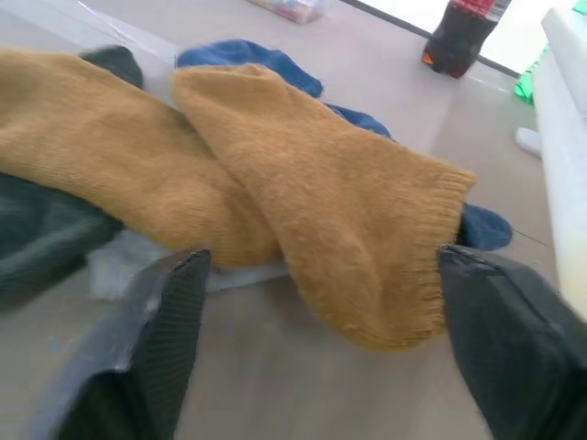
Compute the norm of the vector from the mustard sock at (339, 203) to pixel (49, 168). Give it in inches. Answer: I'd say 4.0 inches.
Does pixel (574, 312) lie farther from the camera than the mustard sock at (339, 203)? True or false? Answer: False
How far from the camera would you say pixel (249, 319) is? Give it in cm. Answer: Its depth is about 13.0 centimetres.
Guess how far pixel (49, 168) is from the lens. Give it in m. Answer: Depth: 0.124 metres.
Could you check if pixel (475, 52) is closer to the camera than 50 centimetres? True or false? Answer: True
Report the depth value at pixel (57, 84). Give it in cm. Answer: Estimated at 15.9 centimetres.
